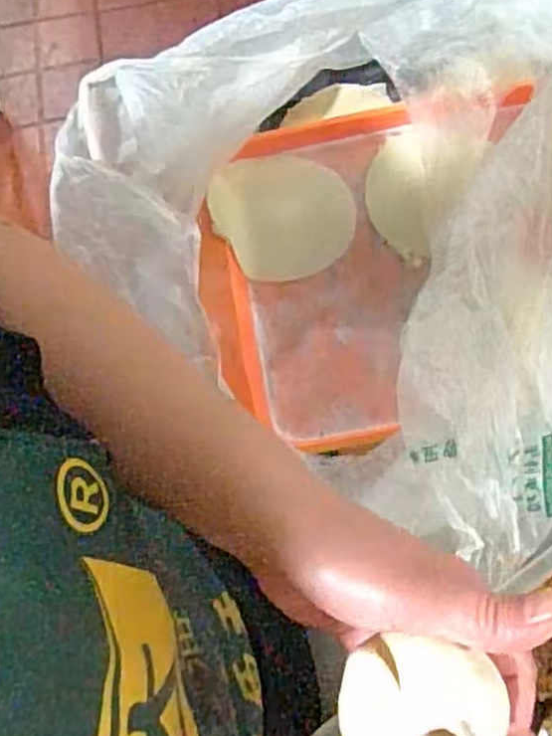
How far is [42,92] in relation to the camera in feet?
5.951

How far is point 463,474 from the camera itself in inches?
16.20

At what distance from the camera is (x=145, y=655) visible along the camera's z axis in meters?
0.265

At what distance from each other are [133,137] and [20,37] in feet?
4.812

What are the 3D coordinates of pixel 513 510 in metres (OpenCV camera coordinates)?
(0.144, 0.085, 0.424)

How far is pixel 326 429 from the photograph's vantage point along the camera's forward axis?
1.789 feet

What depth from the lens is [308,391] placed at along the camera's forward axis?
56.2 centimetres

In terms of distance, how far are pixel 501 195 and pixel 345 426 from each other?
0.707ft

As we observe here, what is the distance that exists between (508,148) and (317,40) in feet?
0.564

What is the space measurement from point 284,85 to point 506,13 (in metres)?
0.200

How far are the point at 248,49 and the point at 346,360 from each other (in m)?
0.247

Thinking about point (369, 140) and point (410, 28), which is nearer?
point (410, 28)

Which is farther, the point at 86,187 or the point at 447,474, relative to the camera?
the point at 86,187

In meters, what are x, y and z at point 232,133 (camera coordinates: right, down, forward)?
(-0.036, -0.200, 0.610)

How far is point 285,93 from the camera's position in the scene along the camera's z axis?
59.1 centimetres

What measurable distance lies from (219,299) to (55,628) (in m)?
0.343

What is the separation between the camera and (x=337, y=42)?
556 mm

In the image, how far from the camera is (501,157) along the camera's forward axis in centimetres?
55.3

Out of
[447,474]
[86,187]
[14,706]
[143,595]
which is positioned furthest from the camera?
[86,187]

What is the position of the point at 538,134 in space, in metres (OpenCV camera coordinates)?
(0.206, -0.183, 0.542)

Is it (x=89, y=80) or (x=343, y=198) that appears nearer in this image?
(x=89, y=80)

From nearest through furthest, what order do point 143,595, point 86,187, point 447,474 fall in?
1. point 143,595
2. point 447,474
3. point 86,187

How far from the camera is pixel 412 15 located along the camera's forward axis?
540mm
